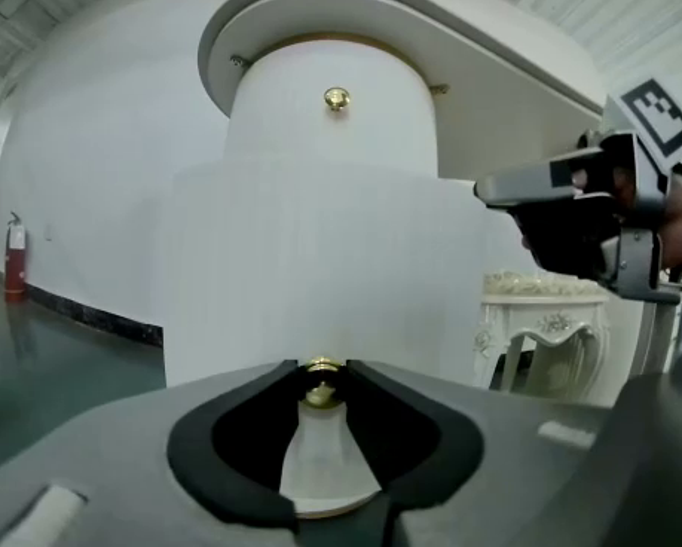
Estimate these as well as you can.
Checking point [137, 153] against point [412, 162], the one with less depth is point [412, 162].
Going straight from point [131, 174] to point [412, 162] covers 106 centimetres.
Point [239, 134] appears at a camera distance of 23 centimetres.
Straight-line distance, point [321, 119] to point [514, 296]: 33 centimetres.
